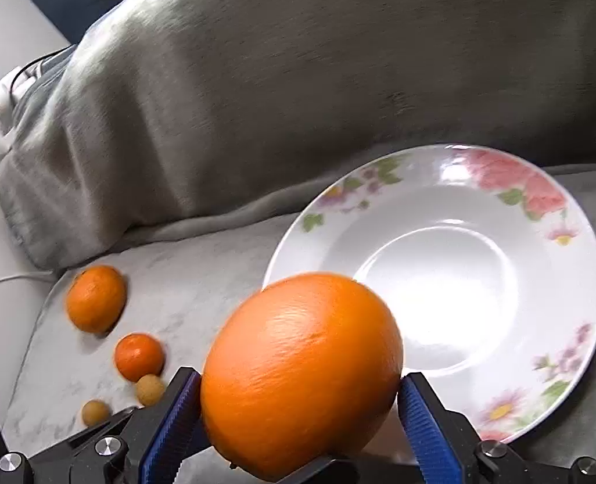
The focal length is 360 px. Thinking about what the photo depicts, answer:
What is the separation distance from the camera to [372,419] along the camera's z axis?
0.100 metres

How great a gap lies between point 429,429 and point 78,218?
40.8 cm

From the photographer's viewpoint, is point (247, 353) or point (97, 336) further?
point (97, 336)

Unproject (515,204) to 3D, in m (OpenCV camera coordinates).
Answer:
(0.119, -0.024, 0.171)

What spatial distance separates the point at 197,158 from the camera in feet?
0.870

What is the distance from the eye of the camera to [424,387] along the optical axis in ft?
0.331

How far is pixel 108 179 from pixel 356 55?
239 mm

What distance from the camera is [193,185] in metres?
0.300

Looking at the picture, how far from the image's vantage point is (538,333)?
5.11 inches

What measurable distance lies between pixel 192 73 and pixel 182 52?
1.6 cm

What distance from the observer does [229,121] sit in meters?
0.227

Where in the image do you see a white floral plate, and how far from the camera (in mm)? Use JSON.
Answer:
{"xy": [445, 265], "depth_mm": 188}

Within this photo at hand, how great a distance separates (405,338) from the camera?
0.175 metres

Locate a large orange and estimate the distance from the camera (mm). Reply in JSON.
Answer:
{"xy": [300, 370], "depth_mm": 95}

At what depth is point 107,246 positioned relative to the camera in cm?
39.2

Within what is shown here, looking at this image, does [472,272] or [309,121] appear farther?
[309,121]

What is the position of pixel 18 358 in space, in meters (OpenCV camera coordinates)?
(-0.428, 0.162, 0.400)

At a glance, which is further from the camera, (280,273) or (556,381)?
(280,273)
